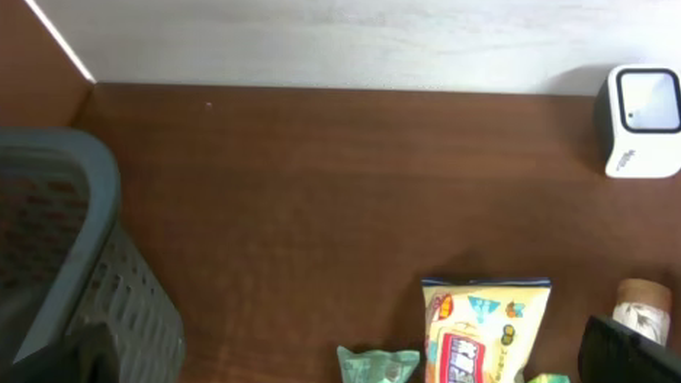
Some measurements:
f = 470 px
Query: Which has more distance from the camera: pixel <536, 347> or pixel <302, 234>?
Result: pixel <302, 234>
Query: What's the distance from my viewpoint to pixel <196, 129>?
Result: 70.3 centimeters
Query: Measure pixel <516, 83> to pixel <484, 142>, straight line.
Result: 11.0 centimeters
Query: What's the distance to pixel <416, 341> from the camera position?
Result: 51.0 centimeters
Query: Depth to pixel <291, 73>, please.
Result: 71.3 centimeters
